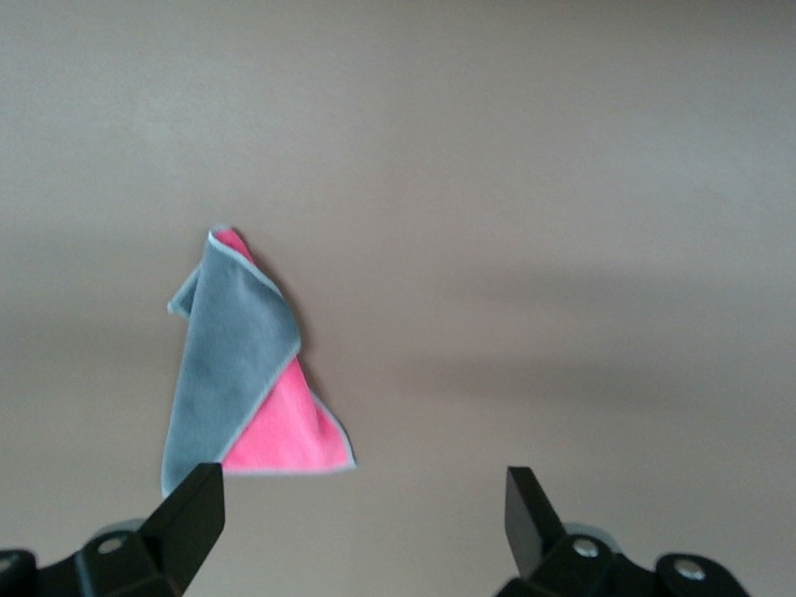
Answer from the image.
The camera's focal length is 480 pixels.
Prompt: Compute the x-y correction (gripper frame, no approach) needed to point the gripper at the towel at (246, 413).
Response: Move the gripper 12.8 cm left and 7.6 cm down.

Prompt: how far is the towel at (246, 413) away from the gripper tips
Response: Looks like 30.9 cm.

